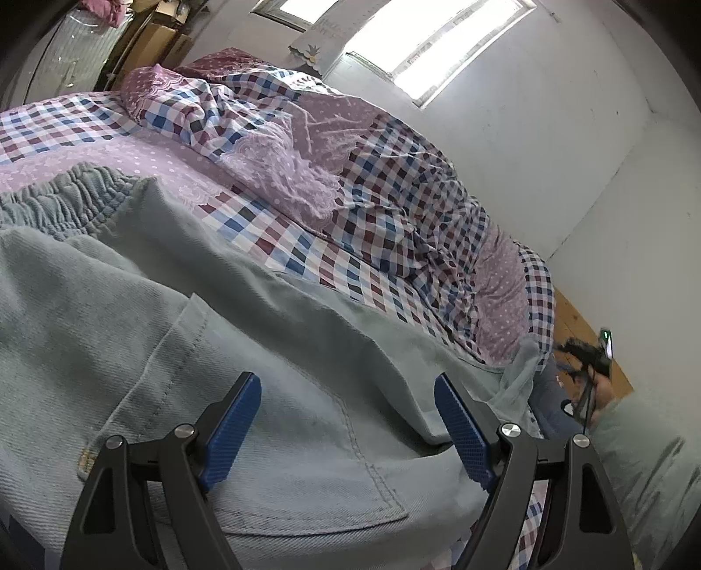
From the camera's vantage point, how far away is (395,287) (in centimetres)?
55.9

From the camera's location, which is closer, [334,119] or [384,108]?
[334,119]

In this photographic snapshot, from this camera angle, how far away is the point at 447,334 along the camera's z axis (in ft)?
2.02

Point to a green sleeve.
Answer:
[648,464]

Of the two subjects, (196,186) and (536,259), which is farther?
(536,259)

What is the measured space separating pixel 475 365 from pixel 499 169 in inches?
41.34

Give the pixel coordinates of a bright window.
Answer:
(430, 39)

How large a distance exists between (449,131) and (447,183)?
0.47 m

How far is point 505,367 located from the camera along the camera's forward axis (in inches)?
26.92

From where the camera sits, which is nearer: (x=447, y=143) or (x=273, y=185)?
(x=273, y=185)

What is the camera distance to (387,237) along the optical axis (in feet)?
1.89

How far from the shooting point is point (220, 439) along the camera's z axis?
66 mm

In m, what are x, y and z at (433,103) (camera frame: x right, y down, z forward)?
(0.393, -0.899, 0.913)

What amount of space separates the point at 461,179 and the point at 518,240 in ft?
1.67

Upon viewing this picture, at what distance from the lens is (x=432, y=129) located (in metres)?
0.98

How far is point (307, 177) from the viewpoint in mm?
504

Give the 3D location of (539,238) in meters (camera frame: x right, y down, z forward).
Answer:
(1.146, -0.387, 1.255)

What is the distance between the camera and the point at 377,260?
0.56m

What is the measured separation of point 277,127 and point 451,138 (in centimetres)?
89.5

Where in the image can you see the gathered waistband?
(65, 202)
